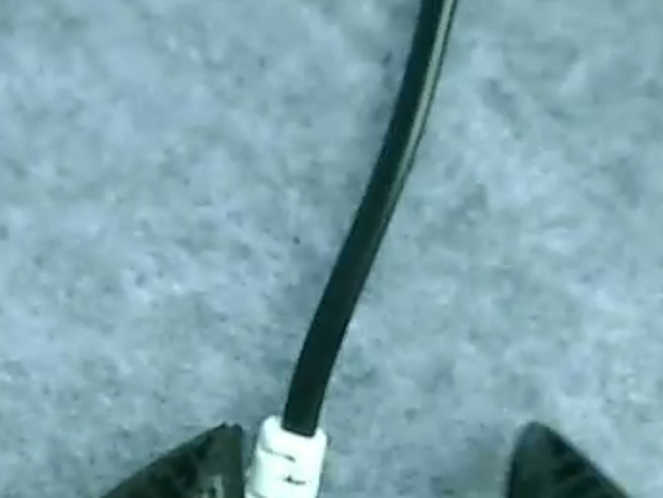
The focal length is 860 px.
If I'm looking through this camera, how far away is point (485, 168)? The camera is 0.119 m from point (485, 168).
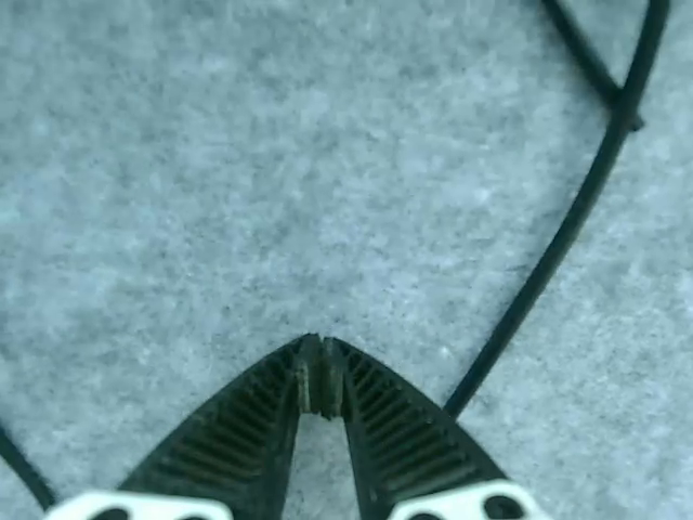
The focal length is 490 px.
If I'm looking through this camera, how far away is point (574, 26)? The camera is 0.099 m from point (574, 26).
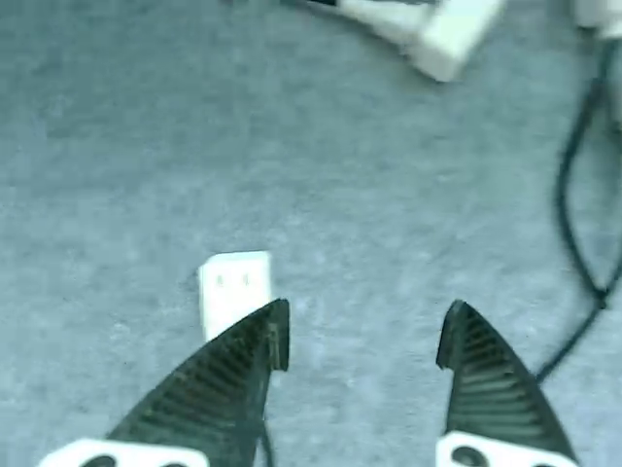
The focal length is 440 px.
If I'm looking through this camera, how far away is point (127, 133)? The camera is 0.219 m from point (127, 133).
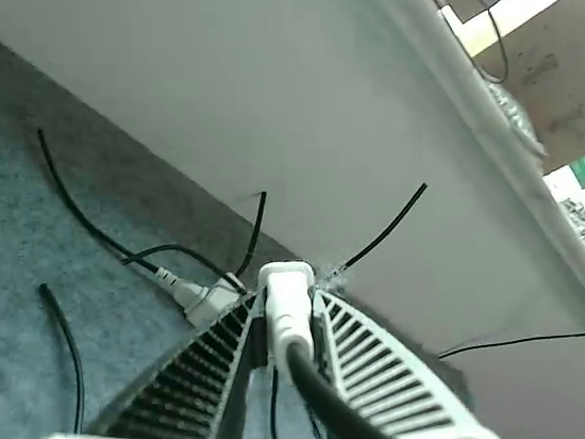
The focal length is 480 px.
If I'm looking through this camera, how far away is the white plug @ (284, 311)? The camera is 0.118 m from the white plug @ (284, 311).
